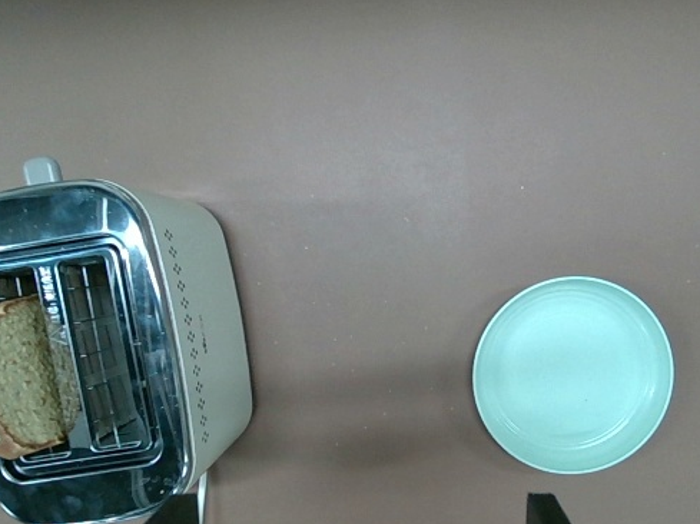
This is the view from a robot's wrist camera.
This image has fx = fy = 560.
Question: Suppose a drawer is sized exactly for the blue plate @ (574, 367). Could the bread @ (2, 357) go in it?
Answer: yes

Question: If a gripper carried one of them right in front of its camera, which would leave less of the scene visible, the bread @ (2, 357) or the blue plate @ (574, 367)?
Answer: the blue plate

